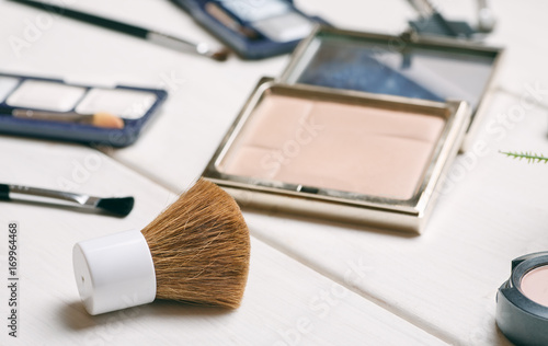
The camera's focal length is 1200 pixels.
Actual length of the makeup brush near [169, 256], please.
Around 5.4 cm.
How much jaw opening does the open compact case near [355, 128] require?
Around 7.7 cm.
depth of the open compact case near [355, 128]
Around 42.9 cm.
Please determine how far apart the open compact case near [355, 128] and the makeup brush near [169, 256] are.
Around 9.8 cm.
